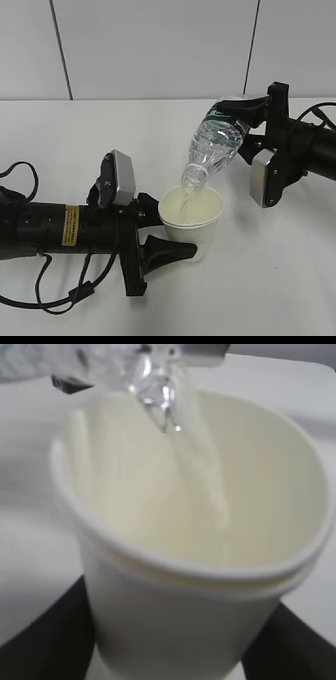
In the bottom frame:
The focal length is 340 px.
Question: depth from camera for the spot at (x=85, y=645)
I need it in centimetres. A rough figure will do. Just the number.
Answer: 10

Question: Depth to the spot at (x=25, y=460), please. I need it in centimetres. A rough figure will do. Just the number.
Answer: 25

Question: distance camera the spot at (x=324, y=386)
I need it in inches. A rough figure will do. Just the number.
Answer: 17

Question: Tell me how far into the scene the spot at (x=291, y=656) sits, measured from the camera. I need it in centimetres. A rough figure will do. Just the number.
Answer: 8

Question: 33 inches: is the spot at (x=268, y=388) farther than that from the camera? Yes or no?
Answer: no

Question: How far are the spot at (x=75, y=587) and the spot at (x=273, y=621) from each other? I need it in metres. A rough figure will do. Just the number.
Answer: 0.06

